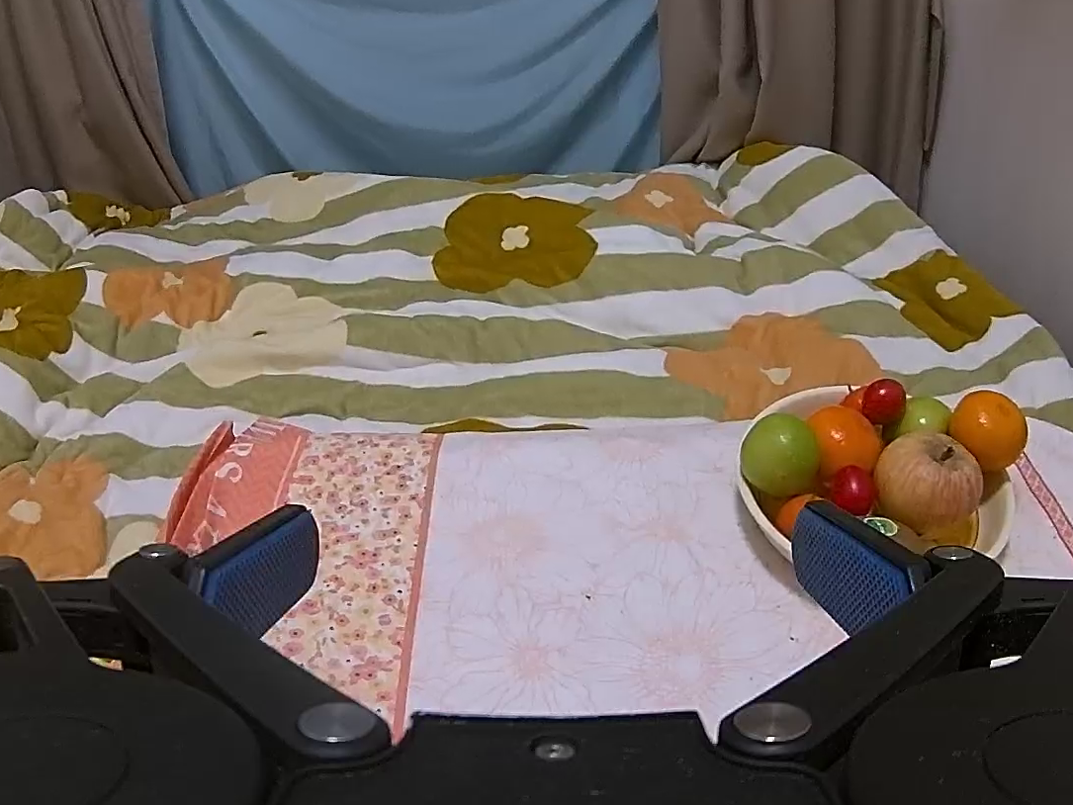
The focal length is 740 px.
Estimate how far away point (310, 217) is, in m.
1.308
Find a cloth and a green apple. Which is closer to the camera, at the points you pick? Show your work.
Cloth: at (443, 45), depth ≈ 153.5 cm
Green apple: at (777, 448), depth ≈ 44.2 cm
Comparison: 44.2 < 153.5
Closer to the camera: green apple
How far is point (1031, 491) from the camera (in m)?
0.471
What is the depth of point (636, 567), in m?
0.447
